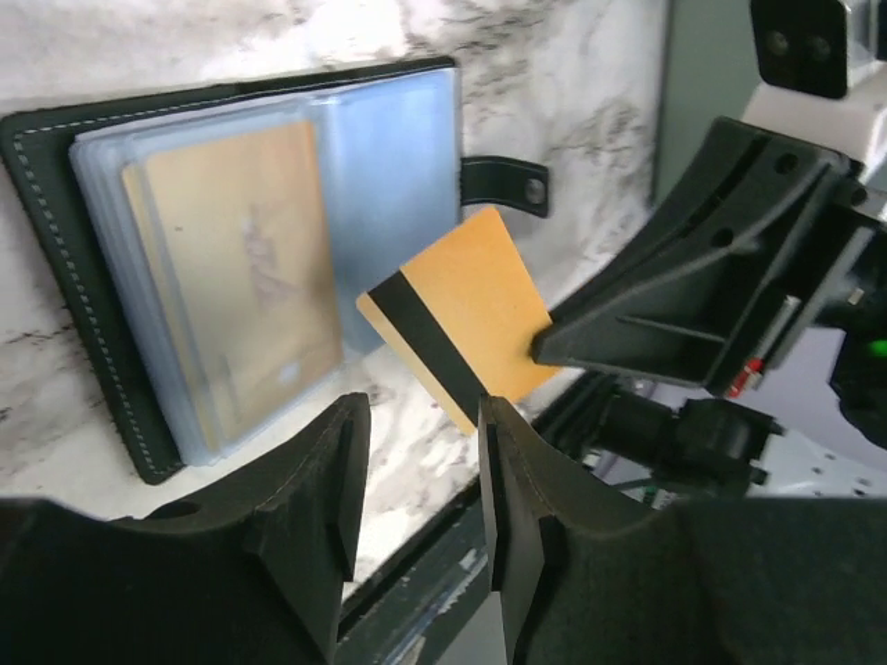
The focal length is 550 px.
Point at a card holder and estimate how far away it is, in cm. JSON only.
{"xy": [56, 263], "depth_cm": 12.2}
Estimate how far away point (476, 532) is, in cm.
39.0
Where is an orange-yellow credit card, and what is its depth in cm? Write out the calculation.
Pixel: (464, 333)
Edge pixels: (411, 367), (532, 282)
Size in pixels = √((532 − 411)² + (367 − 282)²) = 148 px
Actual size ≈ 5.2 cm
Distance = focal length × actual size / size in pixels = 550 × 5.2 / 148 = 19.3 cm
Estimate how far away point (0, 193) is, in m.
0.115
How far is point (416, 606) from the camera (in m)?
0.349
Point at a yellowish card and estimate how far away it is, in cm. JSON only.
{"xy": [243, 277], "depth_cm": 15.2}
